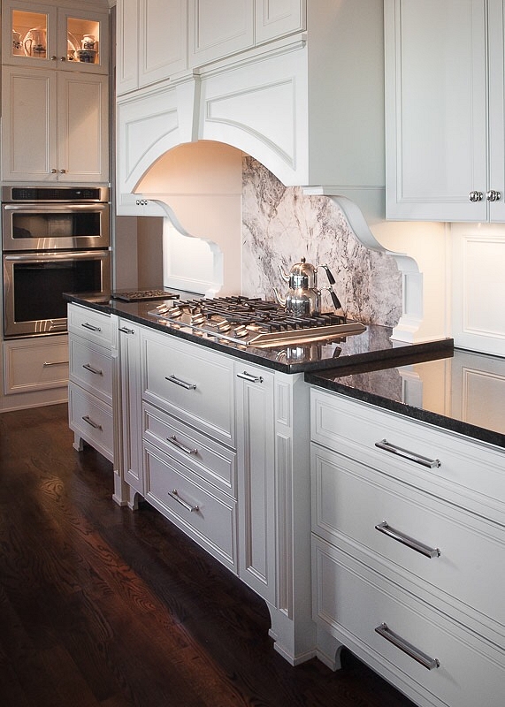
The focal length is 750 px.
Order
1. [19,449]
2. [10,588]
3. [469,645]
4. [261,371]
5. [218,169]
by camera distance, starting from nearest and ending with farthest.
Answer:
[469,645] < [261,371] < [10,588] < [218,169] < [19,449]

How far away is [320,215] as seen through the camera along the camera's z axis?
2.91 m

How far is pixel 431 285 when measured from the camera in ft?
7.88

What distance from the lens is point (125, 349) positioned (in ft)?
10.6

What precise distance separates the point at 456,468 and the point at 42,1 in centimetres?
435

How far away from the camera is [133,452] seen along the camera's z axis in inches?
127

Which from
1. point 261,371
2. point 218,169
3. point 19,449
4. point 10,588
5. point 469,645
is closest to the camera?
point 469,645

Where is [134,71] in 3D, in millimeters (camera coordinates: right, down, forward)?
(-500, -1202, 3207)

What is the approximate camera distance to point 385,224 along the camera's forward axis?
2.31 m

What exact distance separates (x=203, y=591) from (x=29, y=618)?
581mm

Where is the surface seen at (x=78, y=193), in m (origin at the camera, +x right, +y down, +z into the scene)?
(-1.17, -1.07, 5.06)

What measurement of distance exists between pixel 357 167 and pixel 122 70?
1559mm

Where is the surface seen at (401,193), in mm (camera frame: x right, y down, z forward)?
(439, -469, 2215)

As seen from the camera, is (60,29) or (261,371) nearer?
(261,371)

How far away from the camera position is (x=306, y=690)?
2074 mm

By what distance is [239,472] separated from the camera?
94.3 inches

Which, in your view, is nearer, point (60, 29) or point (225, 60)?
point (225, 60)

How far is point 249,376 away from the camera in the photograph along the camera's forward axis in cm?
226

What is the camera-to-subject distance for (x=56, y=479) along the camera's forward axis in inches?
147

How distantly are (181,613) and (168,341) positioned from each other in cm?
96

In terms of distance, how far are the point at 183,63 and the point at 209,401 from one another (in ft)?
4.16

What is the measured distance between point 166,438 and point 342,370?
1.02 metres
